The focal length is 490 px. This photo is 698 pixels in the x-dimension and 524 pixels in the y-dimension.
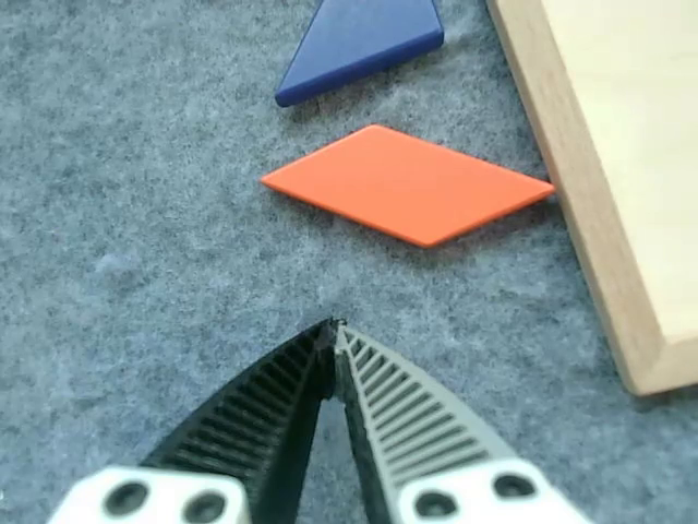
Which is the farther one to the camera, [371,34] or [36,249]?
[36,249]

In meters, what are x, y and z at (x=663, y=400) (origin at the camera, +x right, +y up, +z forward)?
(0.077, -0.034, 0.120)

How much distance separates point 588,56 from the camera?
0.408ft

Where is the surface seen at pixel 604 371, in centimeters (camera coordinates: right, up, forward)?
(6.3, -2.7, 12.3)

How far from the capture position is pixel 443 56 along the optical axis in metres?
0.133

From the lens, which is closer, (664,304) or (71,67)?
(664,304)

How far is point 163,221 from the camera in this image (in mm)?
143

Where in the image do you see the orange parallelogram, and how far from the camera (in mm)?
(408, 186), 123 mm

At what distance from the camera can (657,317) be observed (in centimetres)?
11.9

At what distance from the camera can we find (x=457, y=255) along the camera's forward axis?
13.0 cm

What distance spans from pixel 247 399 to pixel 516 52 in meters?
0.102

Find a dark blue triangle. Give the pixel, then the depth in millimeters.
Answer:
[365, 44], 128 millimeters

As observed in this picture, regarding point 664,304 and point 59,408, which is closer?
point 664,304

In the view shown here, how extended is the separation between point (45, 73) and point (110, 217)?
5.2 cm

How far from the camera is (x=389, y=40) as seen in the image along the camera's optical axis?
0.127 metres

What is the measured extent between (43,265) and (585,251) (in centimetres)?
15.1

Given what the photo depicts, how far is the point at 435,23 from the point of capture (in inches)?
4.92

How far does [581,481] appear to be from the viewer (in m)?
0.123

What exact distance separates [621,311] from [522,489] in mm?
60
